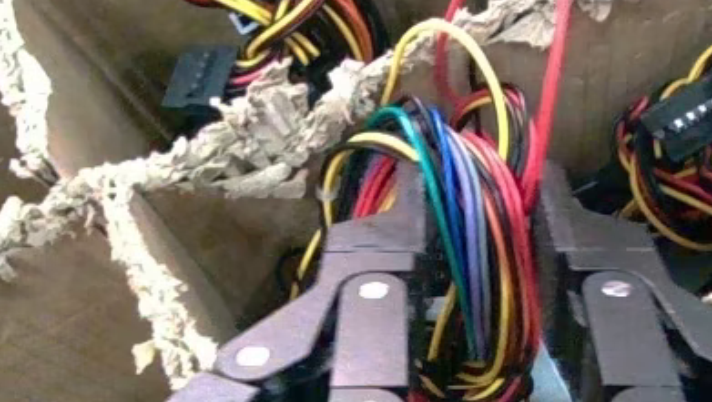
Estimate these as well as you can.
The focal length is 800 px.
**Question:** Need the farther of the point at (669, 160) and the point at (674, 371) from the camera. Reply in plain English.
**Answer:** The point at (669, 160) is deeper.

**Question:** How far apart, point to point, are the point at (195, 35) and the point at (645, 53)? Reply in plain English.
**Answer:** Close to 13.7 centimeters.

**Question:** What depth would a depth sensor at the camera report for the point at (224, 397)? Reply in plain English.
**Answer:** 9.1 centimeters from the camera.

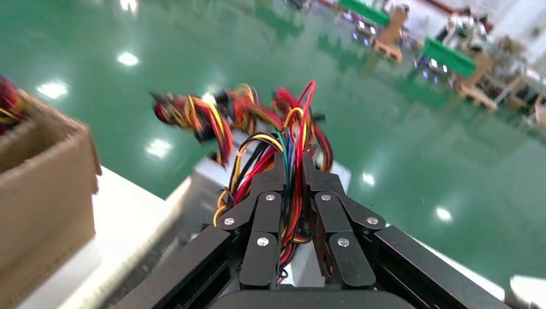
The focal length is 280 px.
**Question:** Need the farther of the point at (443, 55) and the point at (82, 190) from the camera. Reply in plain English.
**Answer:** The point at (443, 55) is deeper.

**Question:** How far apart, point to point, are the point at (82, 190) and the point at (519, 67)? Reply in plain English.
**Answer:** Close to 500.0 centimeters.

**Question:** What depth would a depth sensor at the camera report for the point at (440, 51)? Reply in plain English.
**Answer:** 345.7 centimeters from the camera.

